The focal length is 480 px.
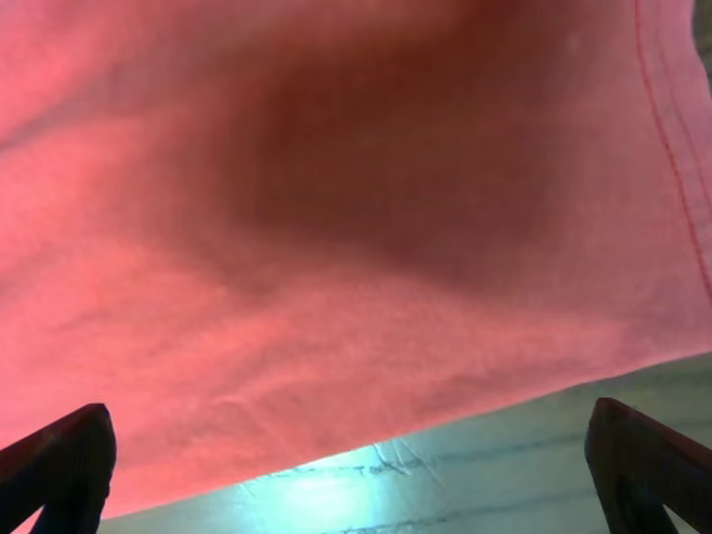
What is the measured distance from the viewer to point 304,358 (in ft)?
0.525

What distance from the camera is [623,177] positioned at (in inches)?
5.87

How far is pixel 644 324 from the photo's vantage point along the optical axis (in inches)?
6.09

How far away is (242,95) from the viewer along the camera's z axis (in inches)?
5.91

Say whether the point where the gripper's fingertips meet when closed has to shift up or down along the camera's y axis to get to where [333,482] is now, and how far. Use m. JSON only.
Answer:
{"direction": "down", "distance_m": 0.040}

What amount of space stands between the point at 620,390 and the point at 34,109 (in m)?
0.211

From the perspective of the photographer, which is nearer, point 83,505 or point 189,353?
point 83,505

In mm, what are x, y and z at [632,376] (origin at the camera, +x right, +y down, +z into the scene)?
(90, 35, 157)

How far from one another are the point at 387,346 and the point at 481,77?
89 millimetres

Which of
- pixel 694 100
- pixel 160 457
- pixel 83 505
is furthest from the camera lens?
pixel 160 457

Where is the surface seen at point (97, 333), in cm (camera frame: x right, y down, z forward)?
(-8.8, 2.2, 16.1)

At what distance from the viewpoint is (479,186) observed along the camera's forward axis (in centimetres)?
15.1

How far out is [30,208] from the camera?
157 millimetres

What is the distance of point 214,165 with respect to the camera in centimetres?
15.3

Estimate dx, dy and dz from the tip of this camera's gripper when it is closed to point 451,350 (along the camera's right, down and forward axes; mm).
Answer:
(33, -7, 63)

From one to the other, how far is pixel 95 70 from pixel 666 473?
17.8 centimetres

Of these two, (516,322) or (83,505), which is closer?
(83,505)

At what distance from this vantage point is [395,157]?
15.1 cm

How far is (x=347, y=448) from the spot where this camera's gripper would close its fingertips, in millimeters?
74

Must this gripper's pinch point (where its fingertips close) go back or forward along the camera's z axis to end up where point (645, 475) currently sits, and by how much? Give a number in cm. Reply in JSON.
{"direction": "back", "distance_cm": 1.7}

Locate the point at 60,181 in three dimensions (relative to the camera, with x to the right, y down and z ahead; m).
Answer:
(-0.097, -0.028, 0.155)

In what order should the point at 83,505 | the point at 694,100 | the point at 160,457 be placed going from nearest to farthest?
1. the point at 83,505
2. the point at 694,100
3. the point at 160,457

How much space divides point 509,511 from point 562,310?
0.233ft

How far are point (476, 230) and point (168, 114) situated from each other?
0.105 m

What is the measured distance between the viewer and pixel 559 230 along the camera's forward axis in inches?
5.98

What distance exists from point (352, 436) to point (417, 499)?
31 millimetres
